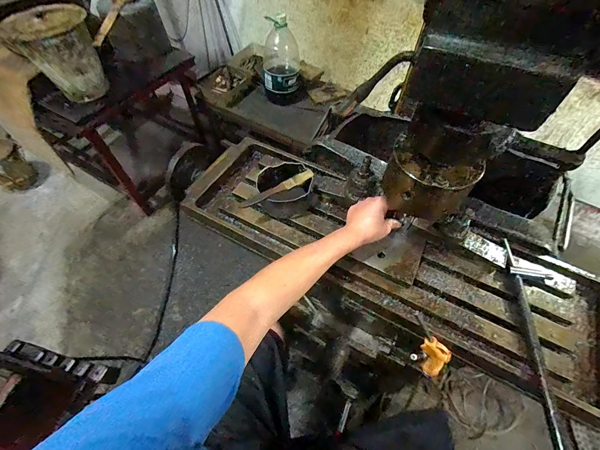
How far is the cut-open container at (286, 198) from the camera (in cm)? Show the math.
Opposite edges: (255, 186), (314, 186)
True span parallel to the image plane ≈ 11.8 cm
Span in pixels = 314 − 255 = 59 px
Focal length ≈ 290 px
Distance from the camera = focal length × true span ÷ span in pixels = 290 × 11.8 ÷ 59 = 58.0 cm
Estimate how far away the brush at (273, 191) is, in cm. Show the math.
Opposite edges: (242, 208), (313, 172)
True span parallel to the image plane ≈ 14.8 cm
Span in pixels = √((313 − 242)² + (208 − 172)²) = 80 px
Distance from the camera = focal length × true span ÷ span in pixels = 290 × 14.8 ÷ 80 = 53.6 cm
